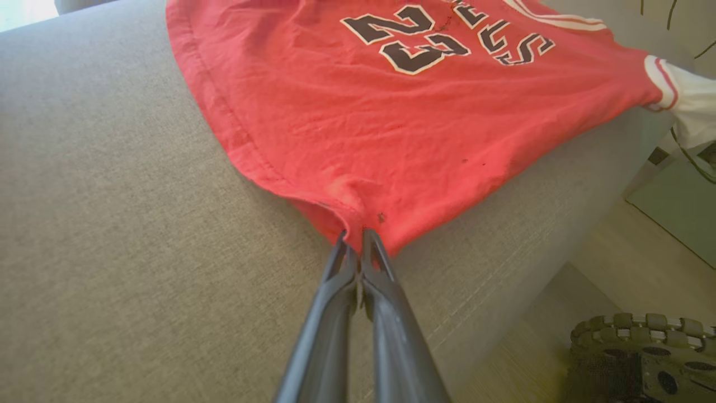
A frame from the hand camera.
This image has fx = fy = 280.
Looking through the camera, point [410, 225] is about 136 millimetres away.
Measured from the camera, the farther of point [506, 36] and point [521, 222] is point [506, 36].
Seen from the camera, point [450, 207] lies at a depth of 143 millimetres.
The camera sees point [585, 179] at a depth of 217 millimetres.
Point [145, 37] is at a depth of 218 millimetres.
